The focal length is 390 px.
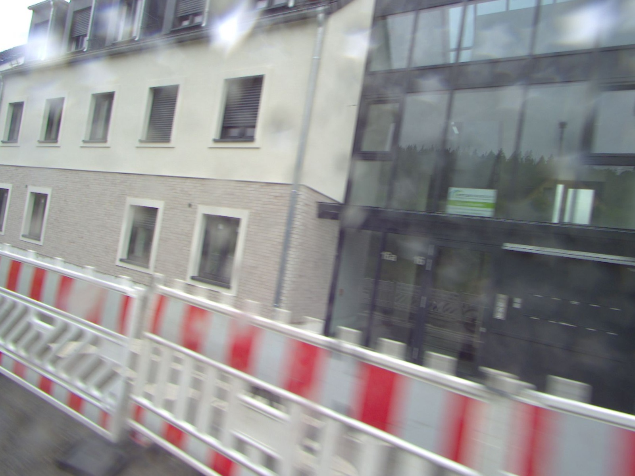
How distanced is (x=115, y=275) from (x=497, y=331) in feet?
28.0

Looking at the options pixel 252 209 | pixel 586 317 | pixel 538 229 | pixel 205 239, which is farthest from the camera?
pixel 205 239

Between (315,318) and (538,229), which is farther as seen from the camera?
(315,318)

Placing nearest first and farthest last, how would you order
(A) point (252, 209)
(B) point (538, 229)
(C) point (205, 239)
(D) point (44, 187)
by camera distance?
(B) point (538, 229) < (A) point (252, 209) < (C) point (205, 239) < (D) point (44, 187)

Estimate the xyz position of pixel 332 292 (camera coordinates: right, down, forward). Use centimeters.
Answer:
(32, 113, 848)

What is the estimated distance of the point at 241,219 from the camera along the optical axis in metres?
7.70

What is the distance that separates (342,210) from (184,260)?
3624mm

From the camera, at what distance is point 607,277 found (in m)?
6.31

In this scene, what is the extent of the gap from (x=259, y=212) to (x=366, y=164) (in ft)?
10.9

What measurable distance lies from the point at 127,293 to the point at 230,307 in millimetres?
3217

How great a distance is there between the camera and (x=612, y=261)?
620 cm

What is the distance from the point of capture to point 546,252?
21.6 ft

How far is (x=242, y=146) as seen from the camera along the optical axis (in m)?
7.95

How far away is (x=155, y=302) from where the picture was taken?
869 centimetres

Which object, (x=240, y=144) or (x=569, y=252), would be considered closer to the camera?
(x=569, y=252)

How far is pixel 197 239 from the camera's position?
8.33m

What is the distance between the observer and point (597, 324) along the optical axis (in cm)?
628

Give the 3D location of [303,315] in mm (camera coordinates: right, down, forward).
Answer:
(-289, 1477, 7654)

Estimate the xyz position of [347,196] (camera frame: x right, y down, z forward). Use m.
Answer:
(0.63, -0.87, 8.64)

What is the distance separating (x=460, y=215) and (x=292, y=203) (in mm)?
3180

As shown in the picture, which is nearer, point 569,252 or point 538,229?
point 538,229

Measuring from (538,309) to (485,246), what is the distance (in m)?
1.32

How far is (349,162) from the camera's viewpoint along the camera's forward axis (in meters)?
8.63
